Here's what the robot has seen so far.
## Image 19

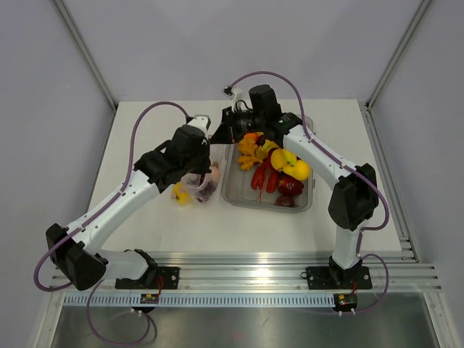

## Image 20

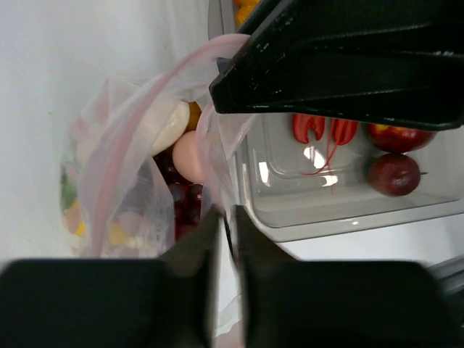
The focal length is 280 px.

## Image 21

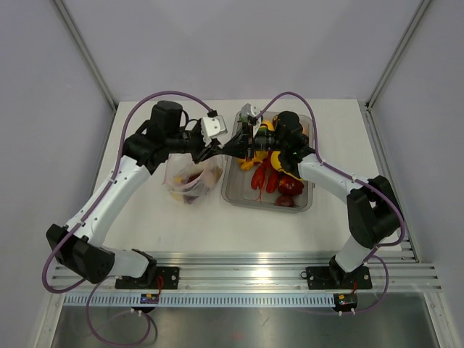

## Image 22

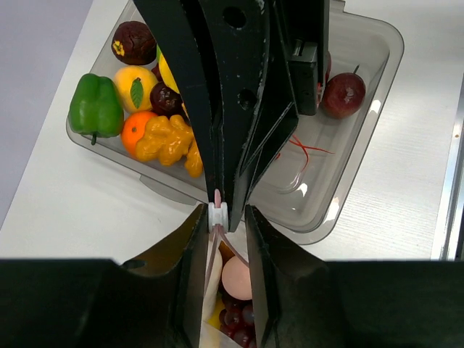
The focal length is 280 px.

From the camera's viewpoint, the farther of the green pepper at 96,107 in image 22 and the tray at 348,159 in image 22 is the green pepper.
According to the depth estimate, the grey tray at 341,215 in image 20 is 0.324 m from the camera.
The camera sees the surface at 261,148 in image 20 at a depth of 0.378 m.
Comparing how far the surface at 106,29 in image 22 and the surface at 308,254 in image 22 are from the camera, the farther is the surface at 106,29 in image 22.
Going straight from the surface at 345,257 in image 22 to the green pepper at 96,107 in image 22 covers 0.404 m.
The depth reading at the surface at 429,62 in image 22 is 0.422 m.
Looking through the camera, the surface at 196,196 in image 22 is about 0.364 m away.
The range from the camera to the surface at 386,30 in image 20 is 0.076 m.
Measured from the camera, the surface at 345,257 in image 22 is 0.392 m away.
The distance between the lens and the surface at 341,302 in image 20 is 0.030 m.
